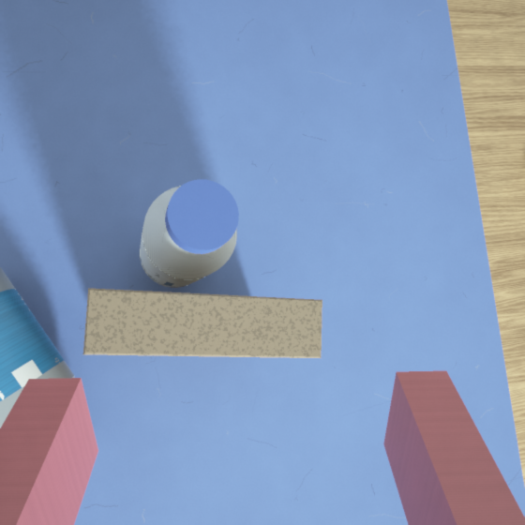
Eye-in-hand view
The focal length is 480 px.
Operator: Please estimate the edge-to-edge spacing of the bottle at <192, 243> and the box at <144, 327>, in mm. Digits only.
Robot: 9
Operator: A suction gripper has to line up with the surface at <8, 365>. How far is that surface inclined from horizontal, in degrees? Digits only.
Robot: 16
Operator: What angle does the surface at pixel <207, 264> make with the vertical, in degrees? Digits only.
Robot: 21
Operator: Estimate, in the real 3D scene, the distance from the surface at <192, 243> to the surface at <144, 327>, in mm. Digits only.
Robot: 40
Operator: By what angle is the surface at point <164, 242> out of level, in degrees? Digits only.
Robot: 70
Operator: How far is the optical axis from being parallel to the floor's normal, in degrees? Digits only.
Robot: 16
